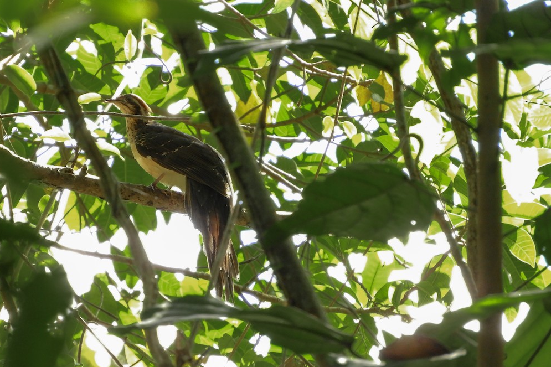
The distance from the camera to the bird at (189, 177) is 42.9 inches.
A grasp on the bird at (189, 177) requires a jaw opening of about 3.5 inches.
